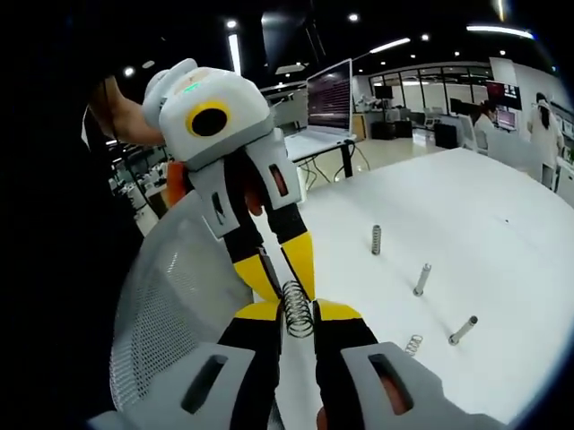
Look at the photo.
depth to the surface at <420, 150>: 3126 mm
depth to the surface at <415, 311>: 200 mm
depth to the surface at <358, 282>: 274 mm
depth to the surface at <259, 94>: 102 mm
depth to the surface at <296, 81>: 5132 mm
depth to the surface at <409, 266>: 267 mm
